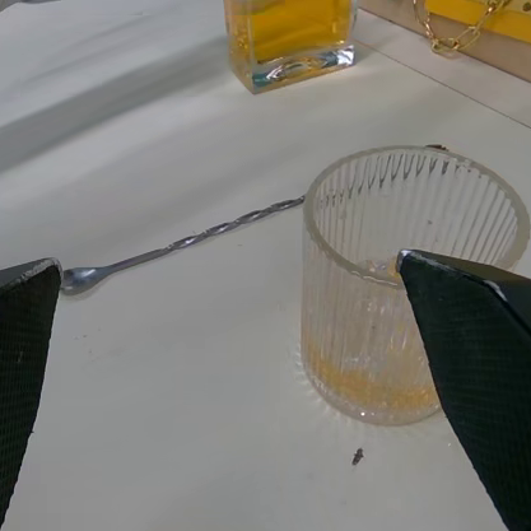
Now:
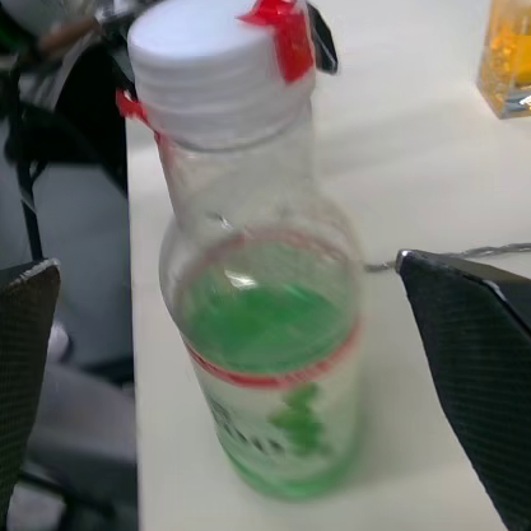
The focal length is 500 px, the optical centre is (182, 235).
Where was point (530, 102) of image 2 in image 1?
[275, 76]
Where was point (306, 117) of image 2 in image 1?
moved
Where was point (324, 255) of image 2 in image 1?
moved
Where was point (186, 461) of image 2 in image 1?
out of view
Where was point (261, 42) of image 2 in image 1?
moved
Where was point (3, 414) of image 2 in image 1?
on the gripper
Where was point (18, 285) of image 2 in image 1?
on the gripper
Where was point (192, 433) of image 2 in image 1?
out of view
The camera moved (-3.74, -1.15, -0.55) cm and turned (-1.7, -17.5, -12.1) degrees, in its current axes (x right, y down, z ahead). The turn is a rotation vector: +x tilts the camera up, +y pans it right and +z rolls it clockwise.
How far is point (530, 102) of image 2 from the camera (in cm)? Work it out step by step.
In image 1: (275, 76)
Lens distortion: too large to triangulate
Depth by eye ≈ 34.9 cm
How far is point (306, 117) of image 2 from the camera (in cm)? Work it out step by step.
In image 1: it moved, so can't triangulate
Depth by eye ≈ 11.4 cm
